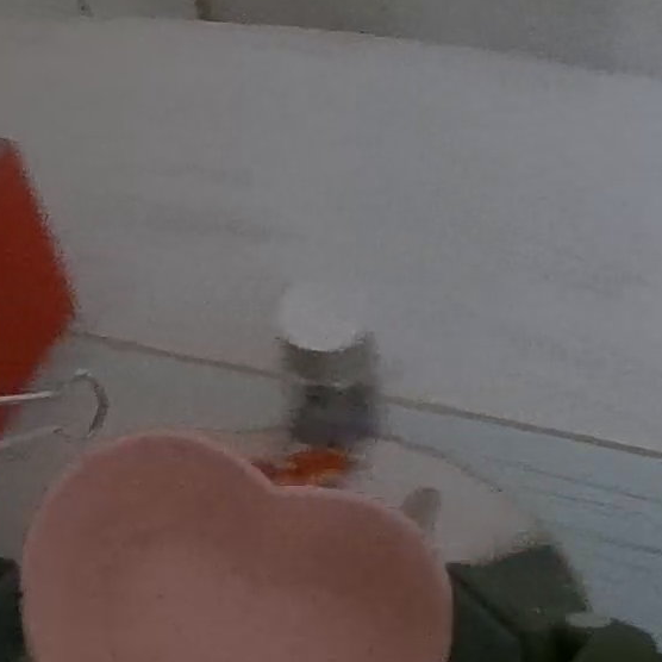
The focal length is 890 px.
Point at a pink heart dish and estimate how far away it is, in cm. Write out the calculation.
Position in the image: (235, 641)
Edge pixels: (28, 648), (447, 578)
Size in pixels = sqrt((447 - 28)**2 + (648 - 578)**2) = 425 px
Real size ~ 6.3 cm
Distance = focal length * real size / size in pixels = 890 * 6.3 / 425 = 13.2 cm
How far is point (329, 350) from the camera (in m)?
0.324
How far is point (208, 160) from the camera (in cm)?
51.9
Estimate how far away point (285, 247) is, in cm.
46.1
